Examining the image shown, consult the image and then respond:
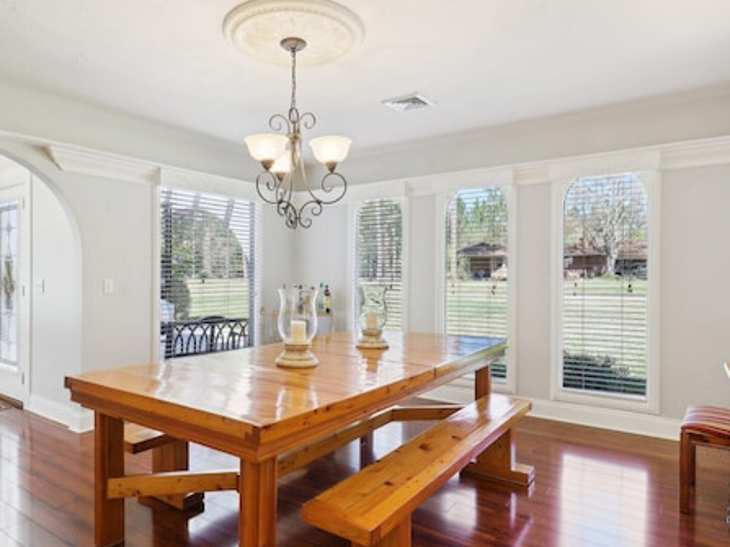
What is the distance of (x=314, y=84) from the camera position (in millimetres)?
3444

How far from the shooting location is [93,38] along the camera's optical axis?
2.67m

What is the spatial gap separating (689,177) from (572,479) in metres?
2.42

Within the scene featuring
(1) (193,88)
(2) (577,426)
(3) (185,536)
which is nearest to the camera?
(3) (185,536)

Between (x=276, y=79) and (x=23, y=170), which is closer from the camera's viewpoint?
(x=276, y=79)

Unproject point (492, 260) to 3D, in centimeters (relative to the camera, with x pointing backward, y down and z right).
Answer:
(-475, -12, 117)

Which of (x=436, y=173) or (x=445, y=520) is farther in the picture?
(x=436, y=173)

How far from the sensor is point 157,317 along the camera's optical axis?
173 inches

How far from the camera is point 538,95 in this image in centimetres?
376

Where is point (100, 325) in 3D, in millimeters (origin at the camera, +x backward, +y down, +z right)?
(-3928, 428, -2175)

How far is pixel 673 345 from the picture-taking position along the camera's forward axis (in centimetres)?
401

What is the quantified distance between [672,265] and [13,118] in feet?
16.2

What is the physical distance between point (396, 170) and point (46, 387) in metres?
3.90

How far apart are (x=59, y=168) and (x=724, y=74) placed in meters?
4.69

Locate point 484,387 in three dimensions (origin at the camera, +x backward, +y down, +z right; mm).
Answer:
(-3500, 786, 808)

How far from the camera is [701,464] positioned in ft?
11.6

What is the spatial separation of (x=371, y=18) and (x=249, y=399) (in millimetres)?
1978

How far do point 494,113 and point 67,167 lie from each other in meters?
3.40

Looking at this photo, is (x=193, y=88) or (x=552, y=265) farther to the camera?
(x=552, y=265)

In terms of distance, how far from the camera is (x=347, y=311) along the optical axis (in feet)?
18.2

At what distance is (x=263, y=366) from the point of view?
7.77 feet

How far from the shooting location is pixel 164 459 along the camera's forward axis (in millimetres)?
2695

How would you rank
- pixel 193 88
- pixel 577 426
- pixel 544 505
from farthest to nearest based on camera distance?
pixel 577 426 > pixel 193 88 > pixel 544 505
